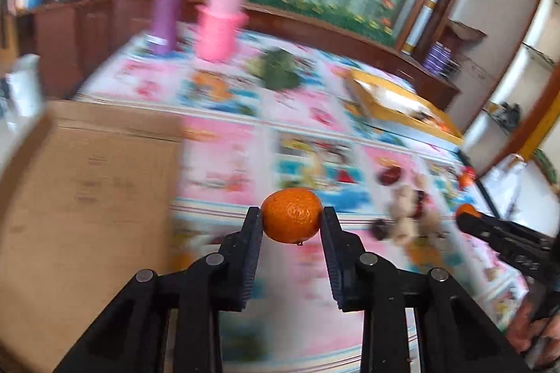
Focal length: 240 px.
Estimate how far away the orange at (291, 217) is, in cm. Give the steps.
Real span ~ 2.9 cm
Endpoints: (291, 188), (291, 243)
Span in the image = 243 - 188 = 55 px
Depth = focal length * real span / span in the image = 240 * 2.9 / 55 = 12.7 cm
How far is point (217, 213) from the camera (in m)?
0.22
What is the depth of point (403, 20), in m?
1.29
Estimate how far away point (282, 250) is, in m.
0.21
